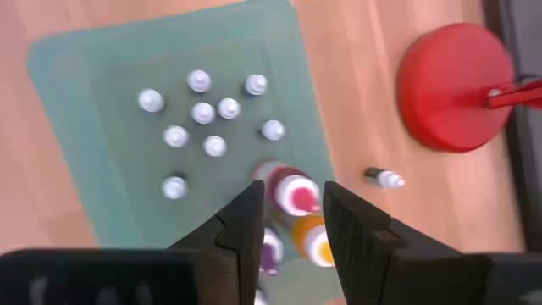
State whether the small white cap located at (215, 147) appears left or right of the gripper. left
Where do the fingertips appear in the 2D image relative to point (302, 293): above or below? above
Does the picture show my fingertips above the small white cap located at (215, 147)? no
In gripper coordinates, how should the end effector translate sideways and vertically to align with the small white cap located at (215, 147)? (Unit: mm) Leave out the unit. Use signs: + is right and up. [-57, -21]
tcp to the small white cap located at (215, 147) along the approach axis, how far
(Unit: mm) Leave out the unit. 122
